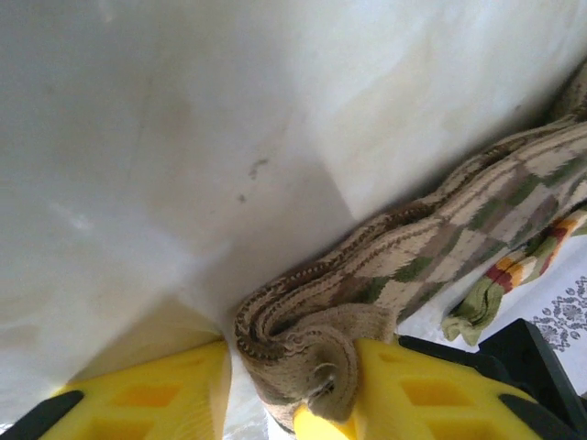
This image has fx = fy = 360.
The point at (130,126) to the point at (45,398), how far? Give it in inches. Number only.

2.2

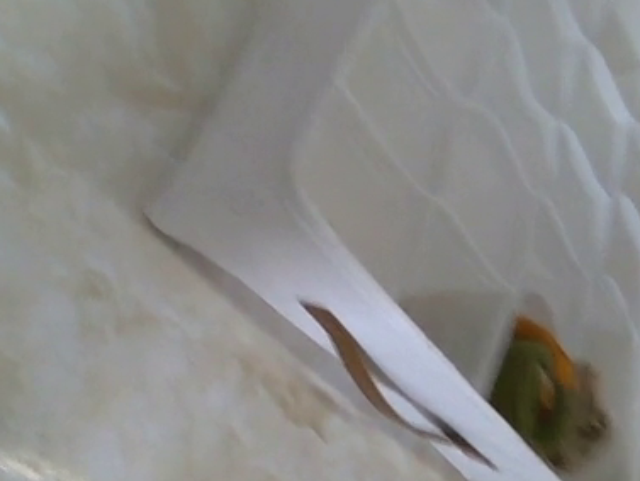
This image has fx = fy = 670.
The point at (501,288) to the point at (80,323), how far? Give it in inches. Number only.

8.9

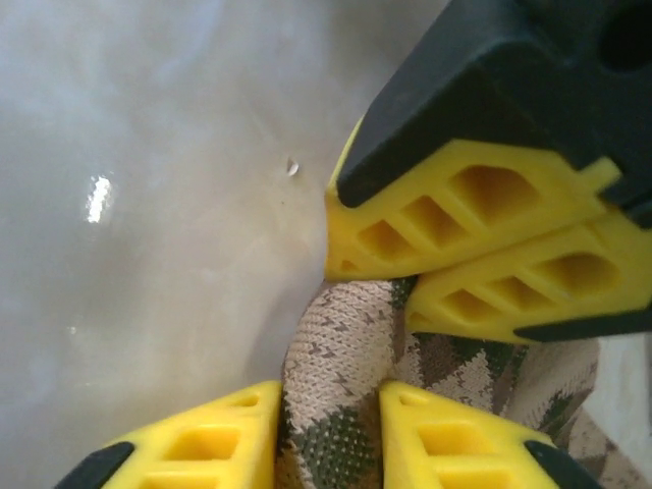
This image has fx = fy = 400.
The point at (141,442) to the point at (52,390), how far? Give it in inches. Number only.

0.9

